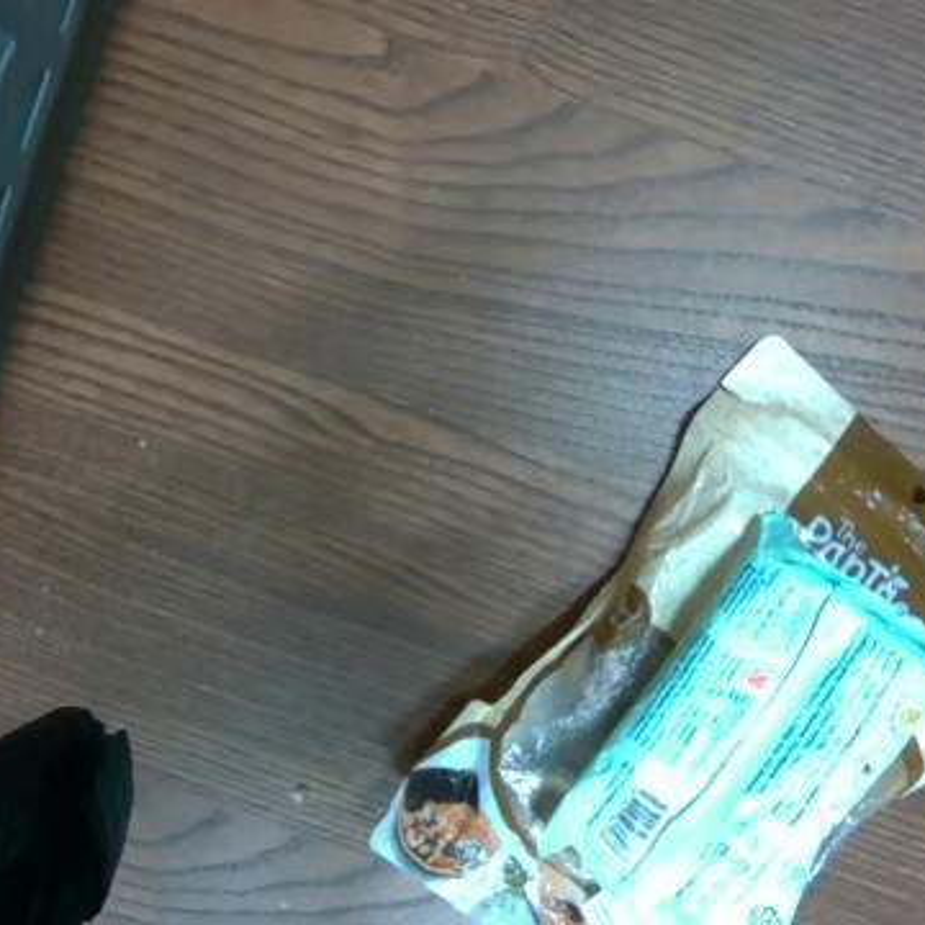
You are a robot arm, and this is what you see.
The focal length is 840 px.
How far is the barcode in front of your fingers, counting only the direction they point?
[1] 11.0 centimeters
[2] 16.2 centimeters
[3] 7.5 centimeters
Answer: [1] 11.0 centimeters
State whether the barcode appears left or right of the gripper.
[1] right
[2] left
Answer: [1] right
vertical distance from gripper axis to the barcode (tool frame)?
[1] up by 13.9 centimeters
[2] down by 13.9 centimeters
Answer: [2] down by 13.9 centimeters
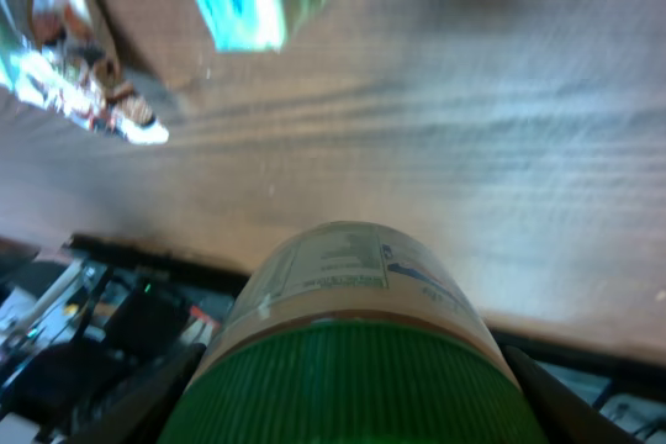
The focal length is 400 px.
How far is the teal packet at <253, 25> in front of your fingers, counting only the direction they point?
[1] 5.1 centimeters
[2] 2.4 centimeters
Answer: [1] 5.1 centimeters
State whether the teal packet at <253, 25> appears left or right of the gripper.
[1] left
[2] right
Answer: [1] left
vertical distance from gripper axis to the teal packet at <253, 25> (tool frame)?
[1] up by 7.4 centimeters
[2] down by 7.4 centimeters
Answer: [1] up by 7.4 centimeters
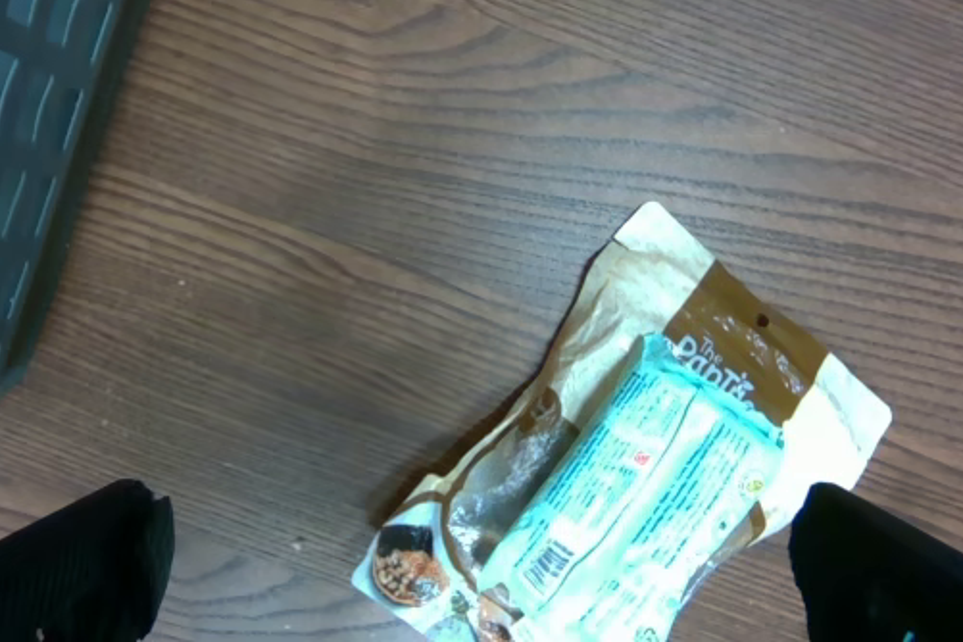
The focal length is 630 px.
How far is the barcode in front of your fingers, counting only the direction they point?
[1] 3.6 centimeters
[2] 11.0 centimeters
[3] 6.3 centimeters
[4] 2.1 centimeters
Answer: [2] 11.0 centimeters
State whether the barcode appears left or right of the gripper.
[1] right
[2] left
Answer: [1] right
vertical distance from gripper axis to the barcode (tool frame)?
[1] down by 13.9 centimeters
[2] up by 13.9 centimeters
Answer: [1] down by 13.9 centimeters
